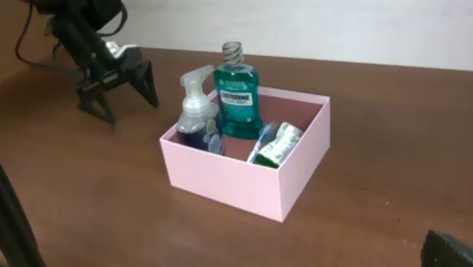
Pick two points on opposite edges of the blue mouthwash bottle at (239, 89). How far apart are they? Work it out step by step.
Physical size ≈ 6.5 cm
Opposite edges: (219, 92), (257, 88)
Size in the image = √((257 − 219)² + (92 − 88)²) = 38 px
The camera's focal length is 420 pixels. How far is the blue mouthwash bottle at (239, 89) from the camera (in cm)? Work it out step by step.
Depth = focal length × physical size ÷ size in the image = 420 × 6.5 ÷ 38 = 71.8 cm
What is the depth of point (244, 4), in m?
1.001
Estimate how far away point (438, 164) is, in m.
0.612
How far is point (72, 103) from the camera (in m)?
0.989
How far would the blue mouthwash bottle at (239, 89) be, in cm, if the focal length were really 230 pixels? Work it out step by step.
Depth = focal length × physical size ÷ size in the image = 230 × 6.5 ÷ 38 = 39.3 cm
